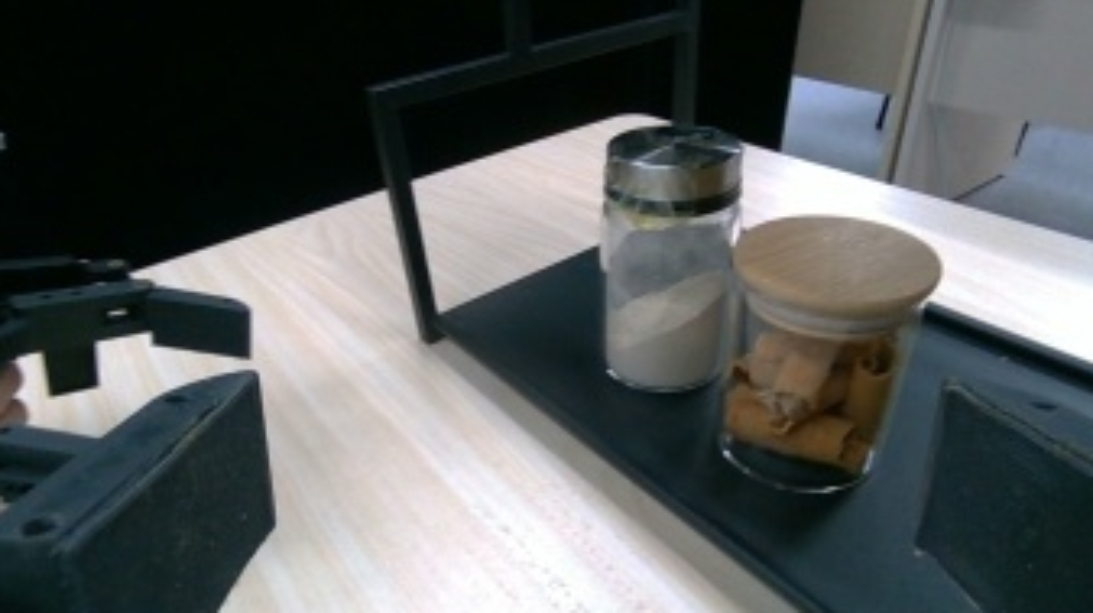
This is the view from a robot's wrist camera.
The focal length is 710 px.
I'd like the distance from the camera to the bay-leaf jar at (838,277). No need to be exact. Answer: about 26 cm
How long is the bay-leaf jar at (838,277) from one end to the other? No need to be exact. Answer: about 12 cm
